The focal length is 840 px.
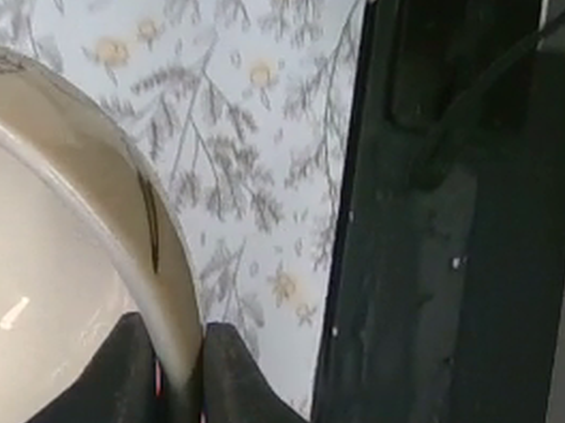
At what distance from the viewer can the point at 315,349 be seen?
39.3cm

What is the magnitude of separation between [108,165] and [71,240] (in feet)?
0.108

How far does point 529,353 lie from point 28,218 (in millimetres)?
327

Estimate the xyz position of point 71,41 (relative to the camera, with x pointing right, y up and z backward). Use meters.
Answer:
(-0.091, 0.073, -0.356)

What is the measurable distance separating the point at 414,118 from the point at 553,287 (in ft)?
0.367

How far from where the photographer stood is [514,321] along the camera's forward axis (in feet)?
1.393

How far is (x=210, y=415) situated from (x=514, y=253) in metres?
0.342

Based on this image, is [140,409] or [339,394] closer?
[140,409]

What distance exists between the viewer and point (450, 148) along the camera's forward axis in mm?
412

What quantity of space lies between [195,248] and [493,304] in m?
0.151

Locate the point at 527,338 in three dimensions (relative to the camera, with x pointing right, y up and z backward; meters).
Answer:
(0.120, -0.063, -0.427)

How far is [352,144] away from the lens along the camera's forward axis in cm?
39.8

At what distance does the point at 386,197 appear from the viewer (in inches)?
15.89

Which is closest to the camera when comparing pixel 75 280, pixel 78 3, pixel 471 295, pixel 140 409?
pixel 140 409

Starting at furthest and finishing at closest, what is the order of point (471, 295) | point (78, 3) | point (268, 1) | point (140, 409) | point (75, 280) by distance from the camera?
1. point (471, 295)
2. point (268, 1)
3. point (78, 3)
4. point (75, 280)
5. point (140, 409)

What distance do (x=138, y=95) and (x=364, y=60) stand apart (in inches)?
4.23

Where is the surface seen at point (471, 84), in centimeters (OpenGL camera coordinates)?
(8.9, 6.0, -41.1)

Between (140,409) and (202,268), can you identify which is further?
(202,268)

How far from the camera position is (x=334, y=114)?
394 mm

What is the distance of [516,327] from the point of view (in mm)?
425

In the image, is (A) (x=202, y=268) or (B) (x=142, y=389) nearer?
(B) (x=142, y=389)

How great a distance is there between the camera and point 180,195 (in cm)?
37.2

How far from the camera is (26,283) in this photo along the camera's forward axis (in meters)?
0.160
